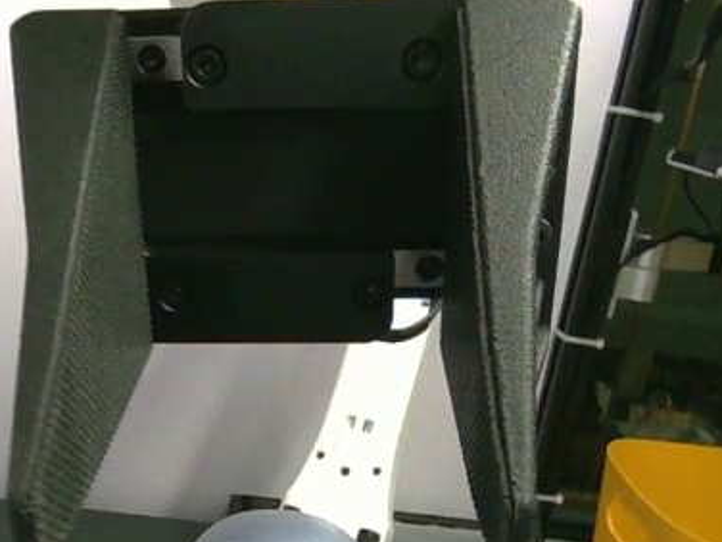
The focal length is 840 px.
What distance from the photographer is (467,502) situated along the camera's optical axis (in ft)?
2.77

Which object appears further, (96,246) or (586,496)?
(586,496)

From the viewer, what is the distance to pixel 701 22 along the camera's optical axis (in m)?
0.75

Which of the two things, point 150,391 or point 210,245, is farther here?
point 150,391

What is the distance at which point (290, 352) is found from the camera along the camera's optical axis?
2.575 feet

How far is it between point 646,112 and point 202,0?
2.131 ft

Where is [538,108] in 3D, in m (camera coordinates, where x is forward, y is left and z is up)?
(0.132, -0.027, 0.025)

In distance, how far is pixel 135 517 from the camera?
0.73 meters

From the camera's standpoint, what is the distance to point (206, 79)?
15.8 centimetres

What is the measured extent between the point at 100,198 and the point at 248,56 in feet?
0.15

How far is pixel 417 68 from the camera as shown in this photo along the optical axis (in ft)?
0.52

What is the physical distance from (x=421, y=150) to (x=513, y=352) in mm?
65

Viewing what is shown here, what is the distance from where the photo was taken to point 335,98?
0.16 m

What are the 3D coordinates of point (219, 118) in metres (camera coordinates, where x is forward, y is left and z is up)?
(0.162, 0.028, 0.030)

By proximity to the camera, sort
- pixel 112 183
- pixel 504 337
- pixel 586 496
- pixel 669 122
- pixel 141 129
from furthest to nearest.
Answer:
pixel 586 496 → pixel 669 122 → pixel 141 129 → pixel 112 183 → pixel 504 337

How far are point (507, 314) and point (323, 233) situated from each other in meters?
0.06

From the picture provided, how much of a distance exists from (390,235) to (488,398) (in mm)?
64

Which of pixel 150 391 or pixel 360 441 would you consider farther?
pixel 150 391

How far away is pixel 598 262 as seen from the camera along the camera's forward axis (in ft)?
2.56

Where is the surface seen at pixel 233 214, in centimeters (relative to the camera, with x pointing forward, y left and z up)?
(16.8, 2.6, 1.1)

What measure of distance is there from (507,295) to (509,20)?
0.05 metres

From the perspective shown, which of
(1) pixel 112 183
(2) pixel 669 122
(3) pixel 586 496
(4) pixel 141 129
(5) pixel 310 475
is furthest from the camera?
(3) pixel 586 496

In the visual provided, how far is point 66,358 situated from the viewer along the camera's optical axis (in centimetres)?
11.1
